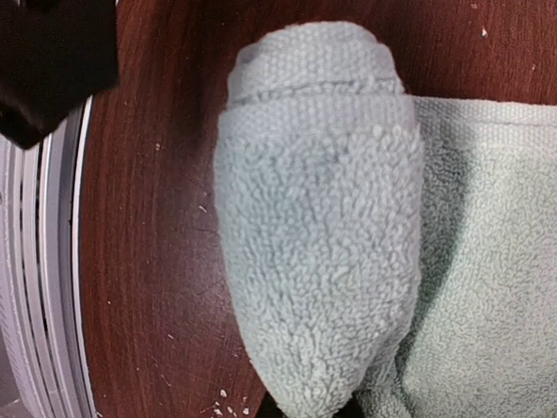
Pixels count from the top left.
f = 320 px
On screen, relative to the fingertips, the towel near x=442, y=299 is higher.
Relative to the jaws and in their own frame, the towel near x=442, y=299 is 3.5 cm right, 3.4 cm up and 0.1 cm back.
